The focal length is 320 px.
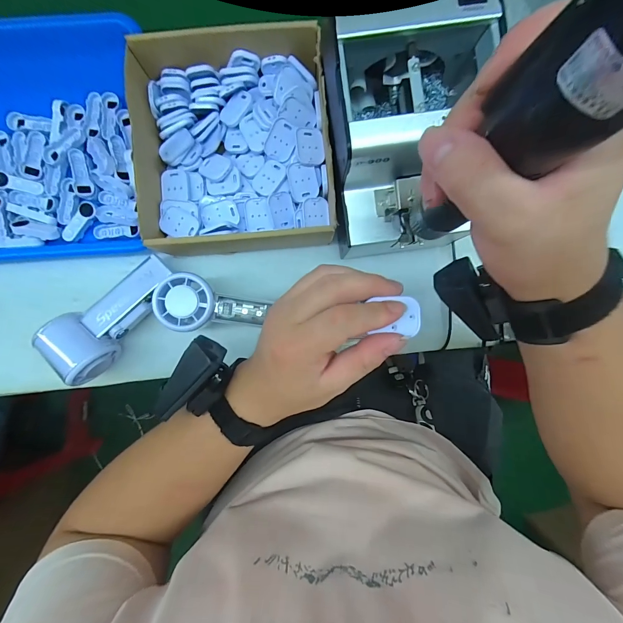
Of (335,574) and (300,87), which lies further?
(300,87)

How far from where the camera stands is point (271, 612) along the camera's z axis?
0.610ft

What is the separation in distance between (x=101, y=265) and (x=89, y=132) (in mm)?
147

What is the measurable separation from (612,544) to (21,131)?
65.3 cm

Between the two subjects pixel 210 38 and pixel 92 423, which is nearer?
pixel 210 38

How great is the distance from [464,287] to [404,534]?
0.187m

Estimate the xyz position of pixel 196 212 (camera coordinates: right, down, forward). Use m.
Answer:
(-0.121, -0.105, 0.337)

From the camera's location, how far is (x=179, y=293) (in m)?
0.311

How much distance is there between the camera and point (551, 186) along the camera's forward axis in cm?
13.8

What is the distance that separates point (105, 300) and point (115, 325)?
3.0 centimetres

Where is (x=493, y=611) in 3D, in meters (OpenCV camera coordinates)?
(0.103, 0.170, 0.181)

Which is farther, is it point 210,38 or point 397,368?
point 397,368

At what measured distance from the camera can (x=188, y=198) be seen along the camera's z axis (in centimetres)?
34.2

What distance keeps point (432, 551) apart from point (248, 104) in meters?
0.430

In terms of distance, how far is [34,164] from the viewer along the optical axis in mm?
348

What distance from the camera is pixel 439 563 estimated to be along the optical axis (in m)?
0.214

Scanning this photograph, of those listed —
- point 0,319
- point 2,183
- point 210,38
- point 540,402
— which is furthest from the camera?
point 0,319

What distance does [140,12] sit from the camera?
1.353m

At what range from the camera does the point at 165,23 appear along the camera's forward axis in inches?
57.44

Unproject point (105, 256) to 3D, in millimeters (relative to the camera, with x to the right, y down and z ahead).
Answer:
(-243, -65, 378)

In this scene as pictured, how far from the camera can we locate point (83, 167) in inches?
13.79

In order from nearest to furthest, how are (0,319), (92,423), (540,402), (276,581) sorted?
(276,581) → (540,402) → (0,319) → (92,423)

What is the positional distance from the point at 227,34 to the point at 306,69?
7.9cm
